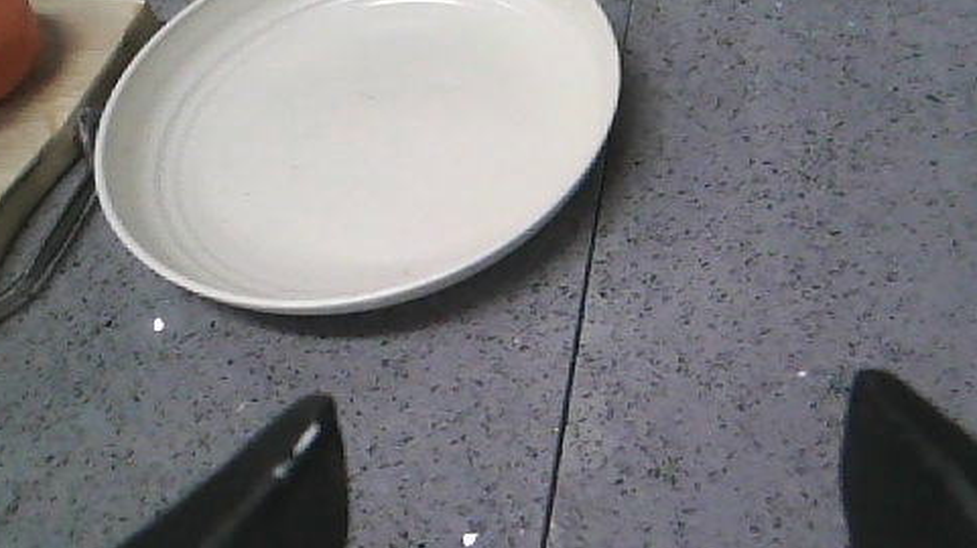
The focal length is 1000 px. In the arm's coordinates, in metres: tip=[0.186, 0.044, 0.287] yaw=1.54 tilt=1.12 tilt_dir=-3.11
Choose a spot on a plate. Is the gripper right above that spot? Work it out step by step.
Plate: pixel (358, 116)
Spot straight below the gripper: below the picture
Error right in the picture ≈ -0.118 m
Error up in the picture ≈ 0.243 m
Picture right, in the arm's axes = (cos(yaw), sin(yaw)) = (cos(1.54), sin(1.54)) = (0.031, 1.000)
Picture up, in the arm's axes = (-sin(yaw), cos(yaw)) = (-1.000, 0.031)
Move = error right × picture right + error up × picture up = -0.118 × (0.031, 1.000) + 0.243 × (-1.000, 0.031) = (-0.247, -0.110) m
Goal = tip + move = (0.186, 0.044) + (-0.247, -0.110) = (-0.061, -0.066) m
Length of the move = √((-0.247)² + (-0.110)²) = 0.270 m
Lined up (within 0.02 m)? 0.270 ≥ 0.02, so no
